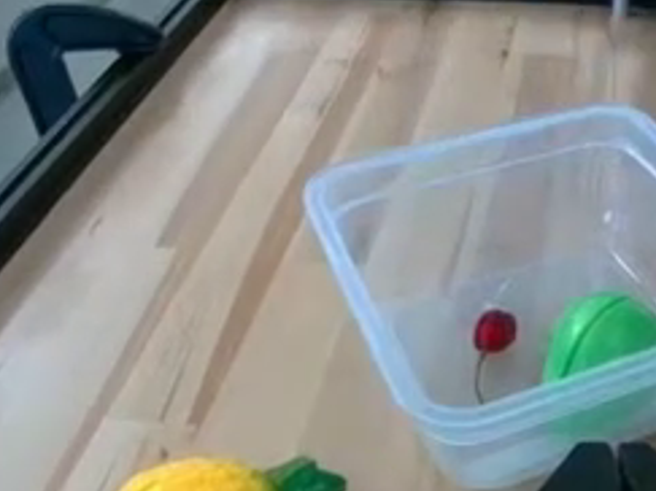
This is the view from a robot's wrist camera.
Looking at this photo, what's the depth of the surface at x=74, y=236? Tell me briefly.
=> The surface at x=74, y=236 sits about 0.514 meters away.
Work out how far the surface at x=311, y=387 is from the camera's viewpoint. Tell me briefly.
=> It's about 0.394 meters away.
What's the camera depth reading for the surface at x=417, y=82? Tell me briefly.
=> Estimated at 0.608 meters.
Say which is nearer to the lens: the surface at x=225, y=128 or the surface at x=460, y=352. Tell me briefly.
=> The surface at x=460, y=352 is closer.
